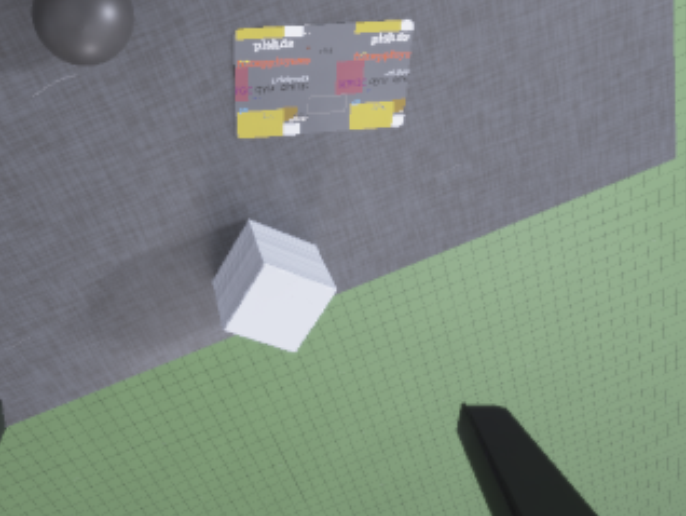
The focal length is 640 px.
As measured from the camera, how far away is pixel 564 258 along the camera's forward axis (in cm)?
143.3

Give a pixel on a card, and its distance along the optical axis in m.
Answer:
(320, 76), 0.300 m

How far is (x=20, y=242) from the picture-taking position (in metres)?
0.30

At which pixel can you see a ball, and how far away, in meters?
[83, 14], 0.216 meters

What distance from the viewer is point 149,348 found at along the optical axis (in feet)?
1.18

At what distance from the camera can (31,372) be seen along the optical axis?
1.131 ft

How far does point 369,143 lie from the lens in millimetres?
329

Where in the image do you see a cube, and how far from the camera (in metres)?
[272, 288], 0.309 metres

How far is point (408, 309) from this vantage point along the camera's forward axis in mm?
1387
